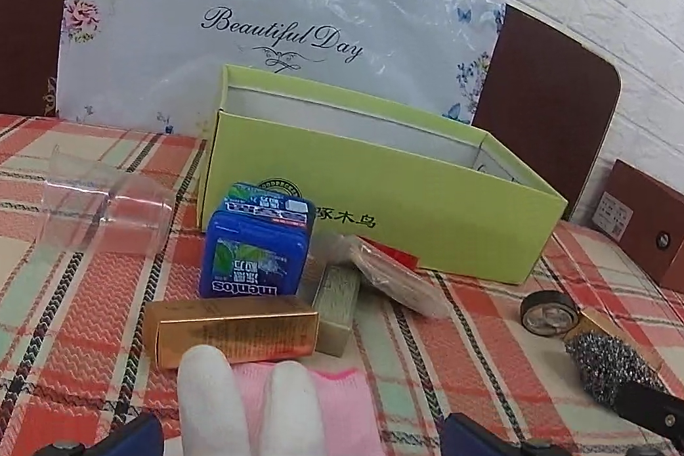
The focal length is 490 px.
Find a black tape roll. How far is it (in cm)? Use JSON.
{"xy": [546, 313], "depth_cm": 32.9}
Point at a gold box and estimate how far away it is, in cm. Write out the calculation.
Position in the image: (243, 327)
Opposite edges: (144, 335), (317, 326)
Span in the image = √((317 - 144)² + (335 - 326)²) = 173 px
Actual span ≈ 8.3 cm
Depth = focal length · actual span / span in the image = 490 · 8.3 / 173 = 23.5 cm
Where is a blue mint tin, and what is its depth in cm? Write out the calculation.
Position in the image: (258, 232)
Opposite edges: (206, 236), (305, 257)
Span in the image = √((305 - 206)² + (257 - 236)²) = 101 px
Actual span ≈ 5.2 cm
Depth = focal length · actual span / span in the image = 490 · 5.2 / 101 = 25.2 cm
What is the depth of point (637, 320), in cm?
41.2
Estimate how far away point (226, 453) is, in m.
0.15
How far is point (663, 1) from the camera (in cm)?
45.2
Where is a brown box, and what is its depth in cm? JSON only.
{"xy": [681, 244], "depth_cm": 46.3}
